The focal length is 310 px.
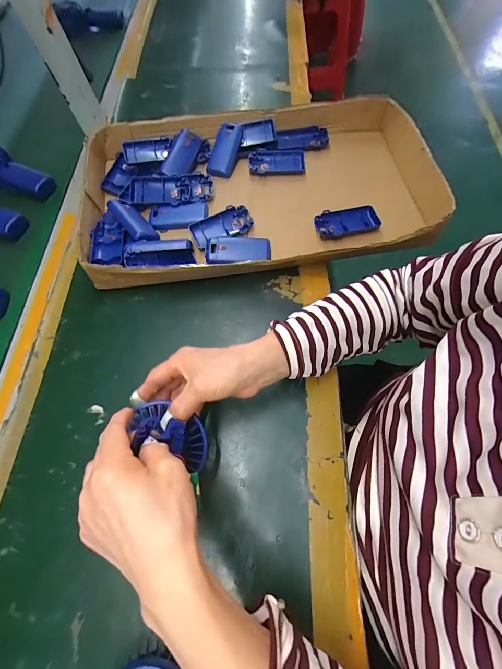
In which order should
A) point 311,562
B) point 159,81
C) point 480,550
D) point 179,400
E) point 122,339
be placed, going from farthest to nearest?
point 159,81
point 122,339
point 311,562
point 179,400
point 480,550

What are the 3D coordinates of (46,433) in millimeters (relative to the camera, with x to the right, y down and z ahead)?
(-243, 118, 368)

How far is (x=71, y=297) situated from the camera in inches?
17.93

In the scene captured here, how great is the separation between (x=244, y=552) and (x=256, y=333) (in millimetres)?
246

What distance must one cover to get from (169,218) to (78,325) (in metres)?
0.218

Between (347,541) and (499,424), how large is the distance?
0.200m

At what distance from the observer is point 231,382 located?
0.905 ft

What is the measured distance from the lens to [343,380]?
499mm

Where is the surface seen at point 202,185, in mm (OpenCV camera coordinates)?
(-83, -253, 526)

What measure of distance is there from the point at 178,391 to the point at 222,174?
403mm

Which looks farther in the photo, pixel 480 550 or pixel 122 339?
pixel 122 339

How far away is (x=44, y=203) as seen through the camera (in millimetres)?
546

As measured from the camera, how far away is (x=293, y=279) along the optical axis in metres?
0.448

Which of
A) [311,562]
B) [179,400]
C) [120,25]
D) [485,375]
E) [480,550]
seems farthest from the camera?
[120,25]

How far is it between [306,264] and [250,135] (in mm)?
303

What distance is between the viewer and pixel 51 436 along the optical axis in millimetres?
367

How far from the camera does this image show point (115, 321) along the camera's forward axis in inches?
16.85

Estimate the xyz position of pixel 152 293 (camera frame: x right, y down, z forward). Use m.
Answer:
(-0.141, -0.059, 0.443)

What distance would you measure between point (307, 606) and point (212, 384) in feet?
0.752

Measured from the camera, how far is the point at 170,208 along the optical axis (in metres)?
0.504

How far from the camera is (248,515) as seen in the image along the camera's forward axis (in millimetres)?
324

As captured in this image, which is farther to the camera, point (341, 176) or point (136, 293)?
point (341, 176)

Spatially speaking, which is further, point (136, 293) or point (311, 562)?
point (136, 293)
